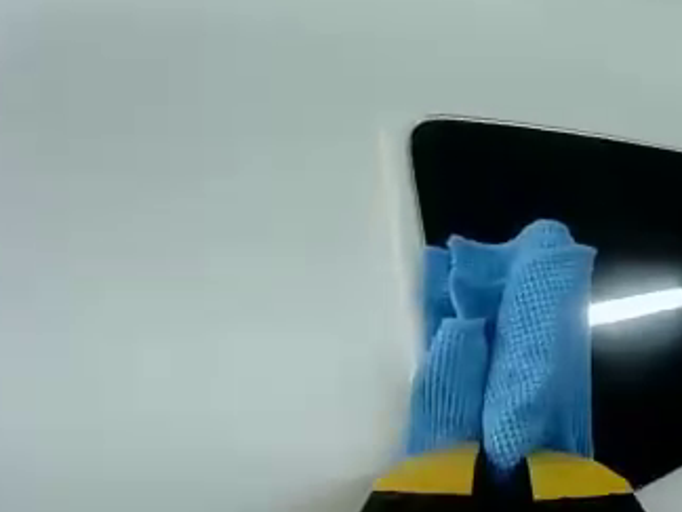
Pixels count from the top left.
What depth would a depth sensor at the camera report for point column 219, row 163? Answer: ~16.2 cm
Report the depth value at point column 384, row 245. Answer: ~15.8 cm
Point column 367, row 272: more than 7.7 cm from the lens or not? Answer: yep
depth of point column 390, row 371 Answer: ~14.1 cm
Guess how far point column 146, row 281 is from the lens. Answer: ~14.3 cm
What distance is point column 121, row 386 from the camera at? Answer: ~12.9 cm
